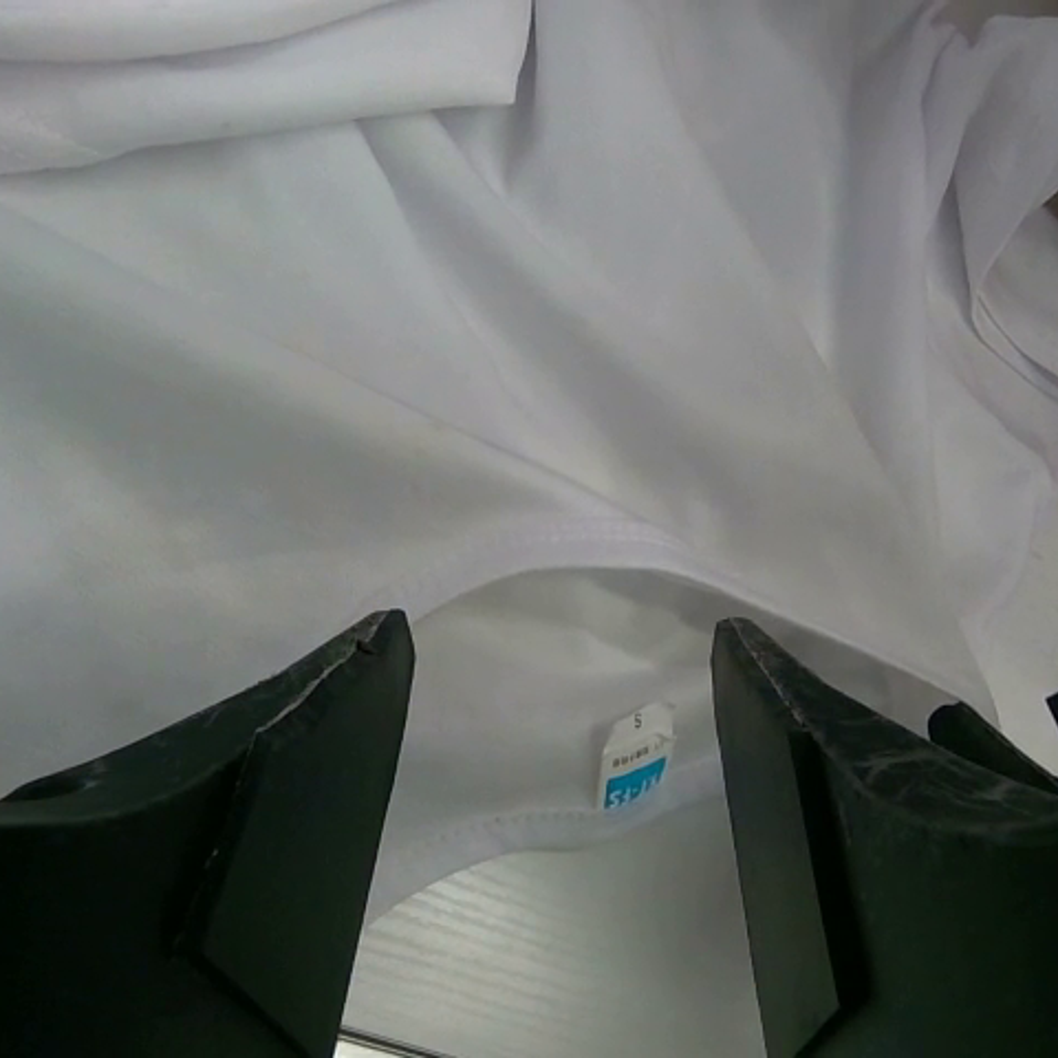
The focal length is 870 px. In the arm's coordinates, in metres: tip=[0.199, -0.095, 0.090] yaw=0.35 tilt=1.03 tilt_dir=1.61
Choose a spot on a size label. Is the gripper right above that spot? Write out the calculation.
Size label: at (642, 737)
Spot straight below the gripper: (433, 621)
Offset right in the picture ≈ 0.055 m
Offset up in the picture ≈ -0.032 m
Picture right, in the arm's axes = (cos(yaw), sin(yaw)) = (cos(0.35), sin(0.35)) = (0.939, 0.343)
Picture up, in the arm's axes = (-sin(yaw), cos(yaw)) = (-0.343, 0.939)
Move = offset right * picture right + offset up * picture up = 0.055 * (0.939, 0.343) + (-0.032) * (-0.343, 0.939) = (0.063, -0.011) m
Goal = tip + move = (0.199, -0.095) + (0.063, -0.011) = (0.262, -0.106) m
Length of the move = sqrt(0.063^2 + (-0.011)^2) = 0.064 m
Lined up (within 0.02 m)? 0.064 >= 0.02, so no
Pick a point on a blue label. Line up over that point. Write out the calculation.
Blue label: at (633, 783)
Spot straight below the gripper: (433, 621)
Offset right in the picture ≈ 0.053 m
Offset up in the picture ≈ -0.044 m
Picture right, in the arm's axes = (cos(yaw), sin(yaw)) = (cos(0.35), sin(0.35)) = (0.939, 0.343)
Picture up, in the arm's axes = (-sin(yaw), cos(yaw)) = (-0.343, 0.939)
Move = offset right * picture right + offset up * picture up = 0.053 * (0.939, 0.343) + (-0.044) * (-0.343, 0.939) = (0.065, -0.023) m
Goal = tip + move = (0.199, -0.095) + (0.065, -0.023) = (0.264, -0.118) m
Length of the move = sqrt(0.065^2 + (-0.023)^2) = 0.069 m
Lined up to begin with (within 0.02 m)? 0.069 >= 0.02, so no
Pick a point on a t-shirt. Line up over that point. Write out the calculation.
T-shirt: at (574, 331)
Spot straight below the gripper: (433, 621)
Offset right in the picture ≈ 0.037 m
Offset up in the picture ≈ 0.077 m
Picture right, in the arm's axes = (cos(yaw), sin(yaw)) = (cos(0.35), sin(0.35)) = (0.939, 0.343)
Picture up, in the arm's axes = (-sin(yaw), cos(yaw)) = (-0.343, 0.939)
Move = offset right * picture right + offset up * picture up = 0.037 * (0.939, 0.343) + 0.077 * (-0.343, 0.939) = (0.008, 0.085) m
Goal = tip + move = (0.199, -0.095) + (0.008, 0.085) = (0.207, -0.010) m
Length of the move = sqrt(0.008^2 + 0.085^2) = 0.085 m
Lined up to begin with (within 0.02 m)? 0.085 >= 0.02, so no
